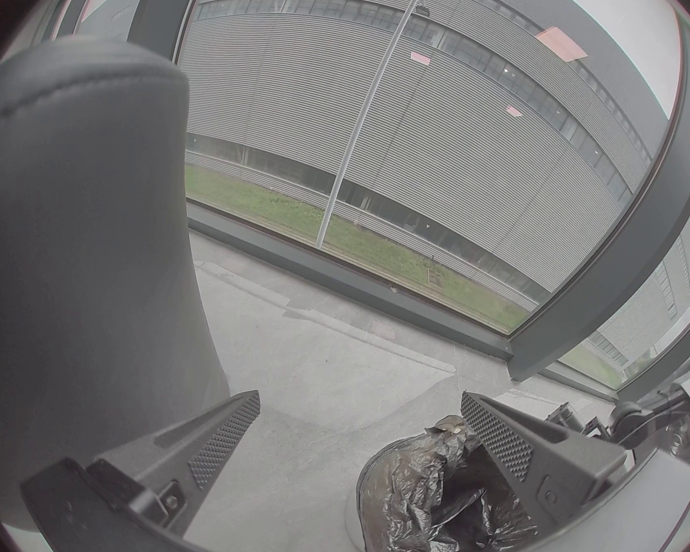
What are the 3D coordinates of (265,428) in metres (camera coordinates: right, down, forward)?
(-0.145, 0.267, 0.313)

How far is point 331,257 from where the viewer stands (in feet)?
2.151

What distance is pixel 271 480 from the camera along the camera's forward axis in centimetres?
25.1

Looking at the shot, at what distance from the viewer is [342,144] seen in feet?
1.538

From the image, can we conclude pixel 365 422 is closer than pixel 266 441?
No

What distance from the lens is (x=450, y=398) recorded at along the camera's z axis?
0.472m

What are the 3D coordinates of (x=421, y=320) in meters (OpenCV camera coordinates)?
(0.234, 0.136, 0.619)

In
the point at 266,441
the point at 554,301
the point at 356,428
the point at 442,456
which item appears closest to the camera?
the point at 442,456

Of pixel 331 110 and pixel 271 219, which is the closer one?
pixel 331 110

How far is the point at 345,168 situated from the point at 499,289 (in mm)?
572

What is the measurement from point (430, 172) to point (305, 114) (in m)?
0.329

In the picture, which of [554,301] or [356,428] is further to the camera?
[554,301]

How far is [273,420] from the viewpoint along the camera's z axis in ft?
1.082

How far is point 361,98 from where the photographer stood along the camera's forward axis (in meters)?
0.402

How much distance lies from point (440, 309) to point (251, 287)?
58.0cm

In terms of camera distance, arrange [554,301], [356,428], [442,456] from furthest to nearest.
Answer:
[554,301] → [356,428] → [442,456]

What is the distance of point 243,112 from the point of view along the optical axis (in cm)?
46.2

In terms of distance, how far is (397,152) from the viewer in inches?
17.75

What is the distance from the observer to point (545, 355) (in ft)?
1.567

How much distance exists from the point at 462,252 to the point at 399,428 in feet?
1.558

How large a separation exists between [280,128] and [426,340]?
71.2cm

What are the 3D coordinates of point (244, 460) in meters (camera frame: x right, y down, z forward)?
(-0.172, 0.300, 0.262)

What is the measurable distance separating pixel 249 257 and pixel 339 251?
0.881ft
